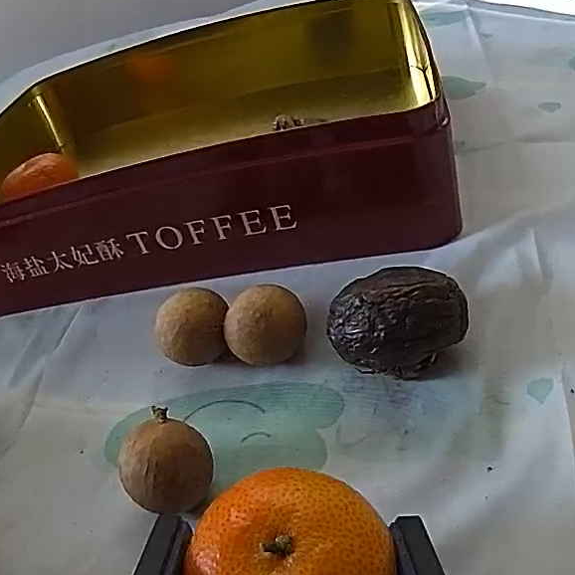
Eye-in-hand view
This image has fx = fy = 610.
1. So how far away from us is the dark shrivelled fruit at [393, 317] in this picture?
The z-distance from the camera to the dark shrivelled fruit at [393, 317] is 150mm.
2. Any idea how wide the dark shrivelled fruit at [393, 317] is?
Side to side, the width of the dark shrivelled fruit at [393, 317] is about 36mm.
